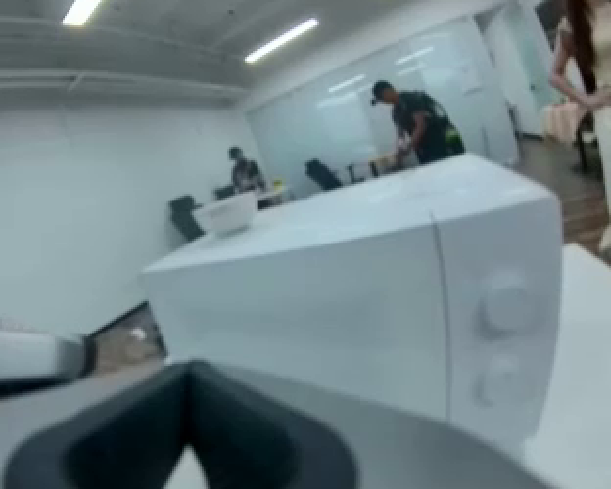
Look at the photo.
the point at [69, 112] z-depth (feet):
8.0
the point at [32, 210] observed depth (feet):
6.5
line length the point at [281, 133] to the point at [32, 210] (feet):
14.5
